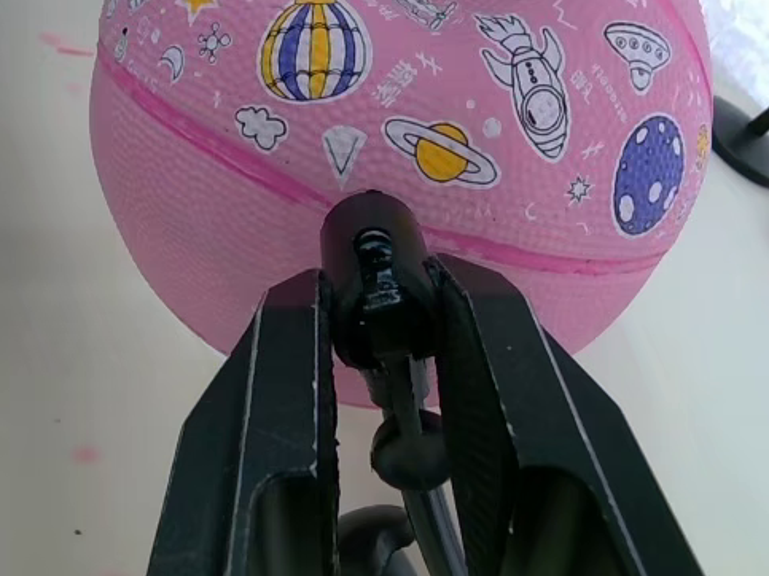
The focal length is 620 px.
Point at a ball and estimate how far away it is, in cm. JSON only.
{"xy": [295, 64], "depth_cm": 11.4}
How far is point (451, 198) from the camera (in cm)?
11.3
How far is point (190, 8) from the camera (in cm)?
12.4
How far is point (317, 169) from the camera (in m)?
0.114
